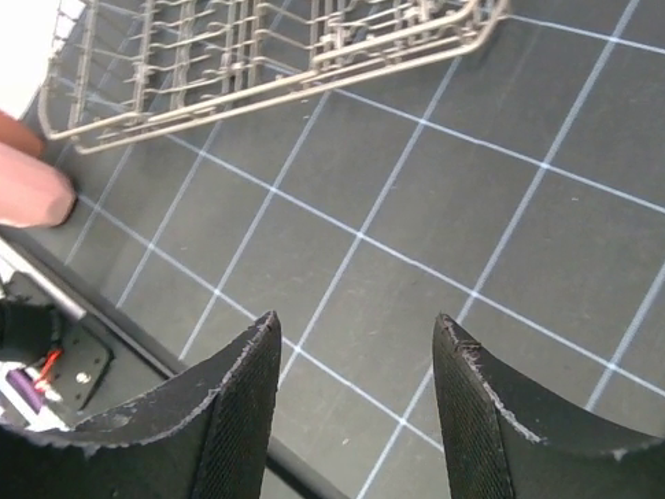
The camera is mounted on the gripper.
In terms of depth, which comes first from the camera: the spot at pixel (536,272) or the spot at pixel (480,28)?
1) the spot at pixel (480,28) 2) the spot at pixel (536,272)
2) the spot at pixel (536,272)
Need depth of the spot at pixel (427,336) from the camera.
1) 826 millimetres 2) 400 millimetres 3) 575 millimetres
2) 400 millimetres
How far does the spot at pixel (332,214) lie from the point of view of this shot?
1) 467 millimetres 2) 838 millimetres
1) 467 millimetres
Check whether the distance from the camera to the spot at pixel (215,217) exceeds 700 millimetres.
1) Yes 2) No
2) No
